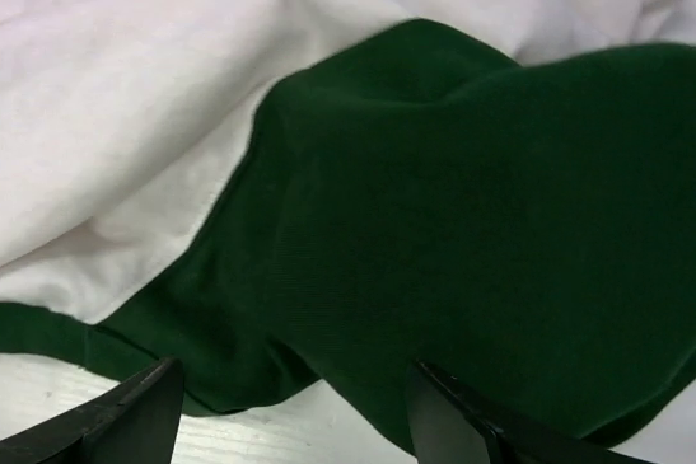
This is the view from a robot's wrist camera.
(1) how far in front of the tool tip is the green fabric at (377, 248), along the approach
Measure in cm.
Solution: 3.6cm
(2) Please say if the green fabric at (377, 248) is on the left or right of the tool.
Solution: Right
